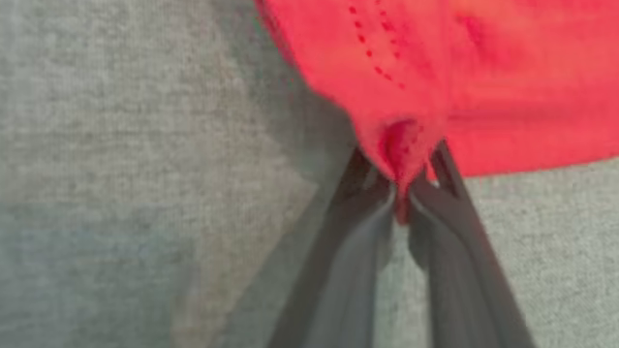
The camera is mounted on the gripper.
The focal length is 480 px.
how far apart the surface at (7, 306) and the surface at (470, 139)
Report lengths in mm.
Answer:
93 mm
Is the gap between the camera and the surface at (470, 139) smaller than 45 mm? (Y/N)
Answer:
N
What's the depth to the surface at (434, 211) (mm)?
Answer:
77 mm
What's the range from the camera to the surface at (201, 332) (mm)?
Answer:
92 mm
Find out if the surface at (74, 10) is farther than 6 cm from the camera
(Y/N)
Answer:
Y
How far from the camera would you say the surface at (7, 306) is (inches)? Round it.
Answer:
3 in
